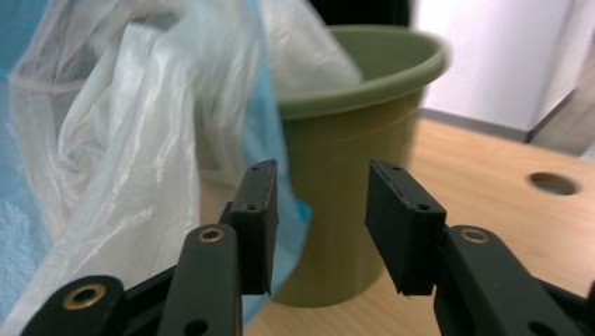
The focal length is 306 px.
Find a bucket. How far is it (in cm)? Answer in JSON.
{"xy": [351, 140], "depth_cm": 17.0}
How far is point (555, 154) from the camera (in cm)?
42.1
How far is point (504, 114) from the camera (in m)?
1.60
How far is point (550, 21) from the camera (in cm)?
133.1
